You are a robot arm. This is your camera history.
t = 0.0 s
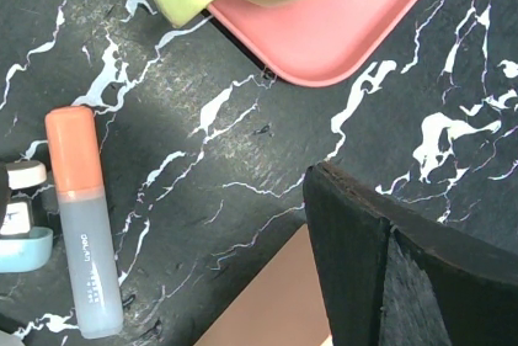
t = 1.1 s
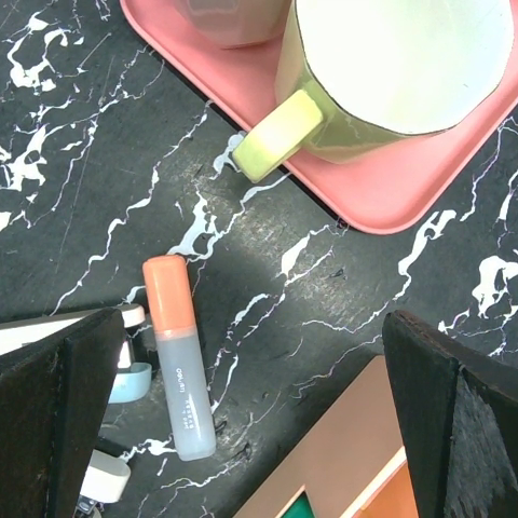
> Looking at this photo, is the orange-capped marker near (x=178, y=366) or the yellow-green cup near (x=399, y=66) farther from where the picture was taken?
the orange-capped marker
